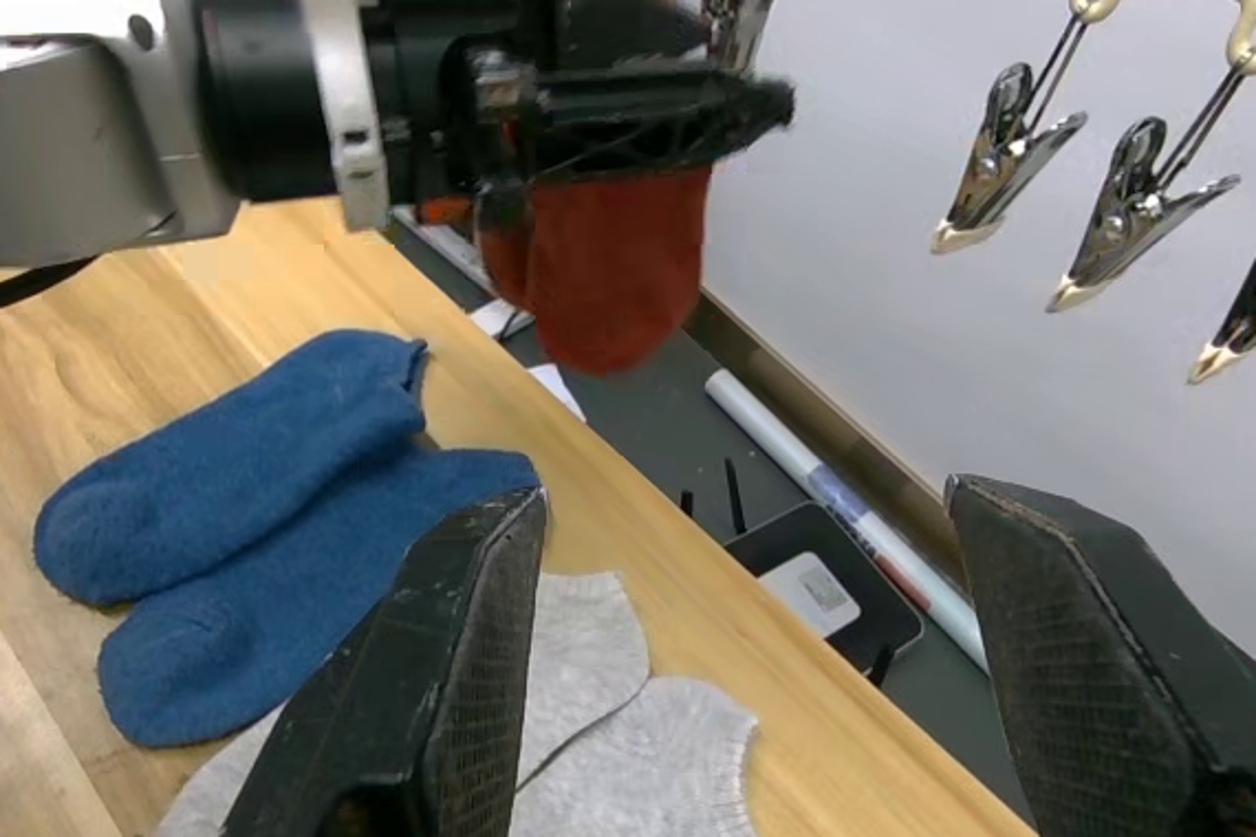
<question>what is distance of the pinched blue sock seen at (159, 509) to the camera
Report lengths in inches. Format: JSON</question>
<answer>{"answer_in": 14.7}</answer>
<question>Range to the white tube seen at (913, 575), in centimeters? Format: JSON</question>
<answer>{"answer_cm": 115.0}</answer>
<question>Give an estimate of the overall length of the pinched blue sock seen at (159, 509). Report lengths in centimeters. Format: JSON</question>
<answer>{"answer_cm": 18.9}</answer>
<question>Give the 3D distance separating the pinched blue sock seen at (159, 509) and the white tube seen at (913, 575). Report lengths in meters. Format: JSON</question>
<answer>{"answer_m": 0.961}</answer>
